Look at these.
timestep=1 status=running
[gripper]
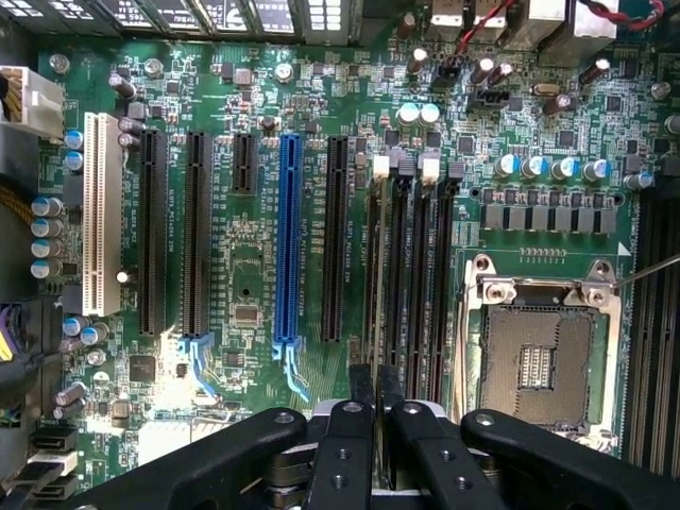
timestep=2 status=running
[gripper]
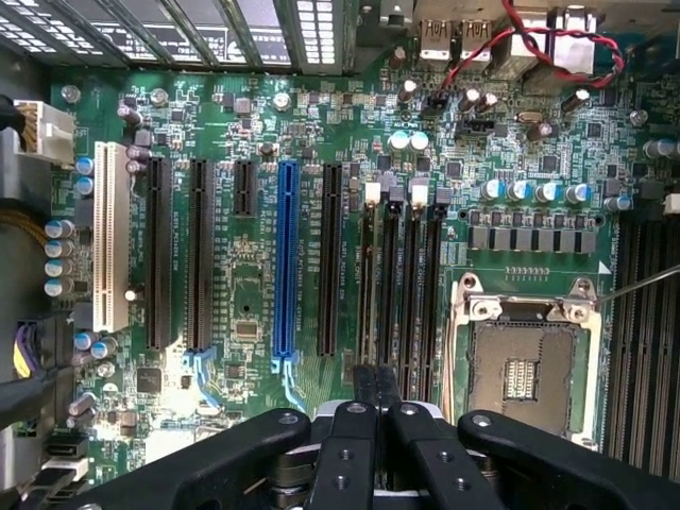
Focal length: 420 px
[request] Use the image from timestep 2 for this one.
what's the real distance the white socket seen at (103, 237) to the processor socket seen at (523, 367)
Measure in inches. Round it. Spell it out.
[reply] eight inches
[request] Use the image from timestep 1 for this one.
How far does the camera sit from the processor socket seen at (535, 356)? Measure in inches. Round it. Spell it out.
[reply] eight inches
